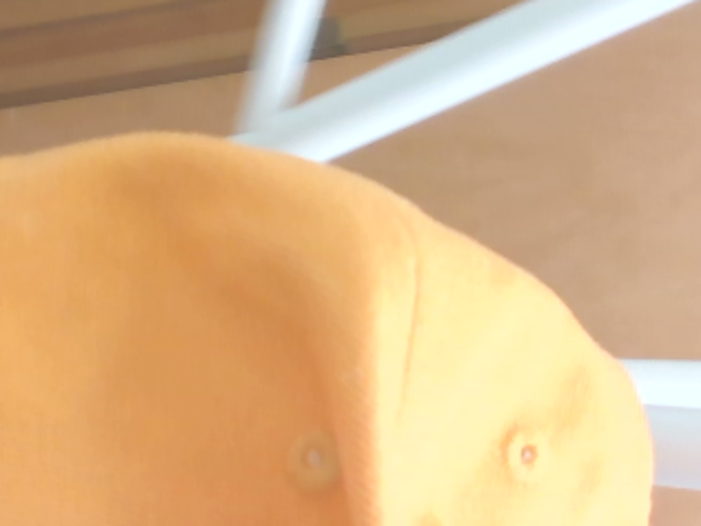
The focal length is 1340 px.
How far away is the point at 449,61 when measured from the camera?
389 mm

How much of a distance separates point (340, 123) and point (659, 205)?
1311 millimetres

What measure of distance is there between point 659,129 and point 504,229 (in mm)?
226

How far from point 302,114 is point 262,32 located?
1.394 meters

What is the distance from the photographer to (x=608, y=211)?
166.8 centimetres

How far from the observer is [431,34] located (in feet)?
5.642

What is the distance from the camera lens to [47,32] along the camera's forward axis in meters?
1.834

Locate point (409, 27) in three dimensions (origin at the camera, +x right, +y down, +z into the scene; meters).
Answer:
(0.076, -0.304, 1.729)

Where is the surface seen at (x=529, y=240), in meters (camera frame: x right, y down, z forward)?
(0.225, -0.028, 1.694)

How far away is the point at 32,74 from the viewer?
183.4 centimetres

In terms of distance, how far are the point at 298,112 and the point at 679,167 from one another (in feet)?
4.298

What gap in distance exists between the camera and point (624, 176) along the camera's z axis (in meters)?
1.661

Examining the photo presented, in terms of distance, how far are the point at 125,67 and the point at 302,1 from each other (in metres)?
1.439

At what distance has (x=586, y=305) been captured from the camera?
168.0cm

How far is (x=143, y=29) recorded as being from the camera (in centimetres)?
180.4

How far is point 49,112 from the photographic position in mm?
1805

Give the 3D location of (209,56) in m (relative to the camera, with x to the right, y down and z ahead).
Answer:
(-0.187, -0.275, 1.782)

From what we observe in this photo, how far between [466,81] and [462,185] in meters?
1.325
